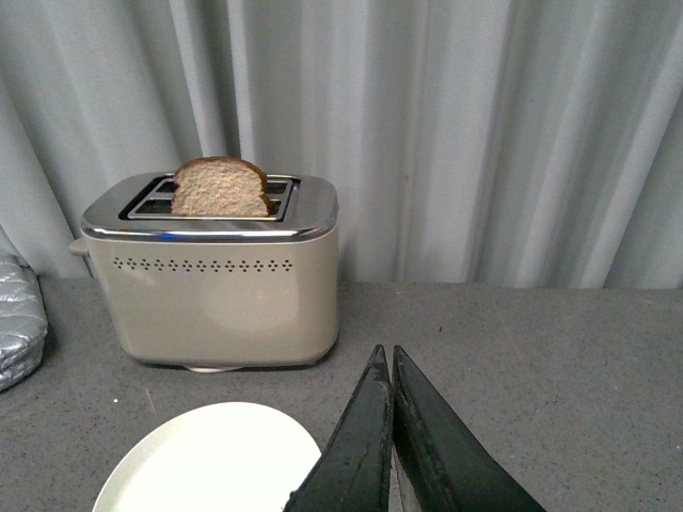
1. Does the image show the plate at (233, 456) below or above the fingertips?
Below.
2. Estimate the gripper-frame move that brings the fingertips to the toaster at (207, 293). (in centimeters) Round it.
left by 14 / down by 17 / forward by 27
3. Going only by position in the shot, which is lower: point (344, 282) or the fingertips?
The fingertips.
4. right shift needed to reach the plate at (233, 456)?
No.
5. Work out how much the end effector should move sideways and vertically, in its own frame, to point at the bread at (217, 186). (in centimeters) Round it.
left by 13 / down by 8
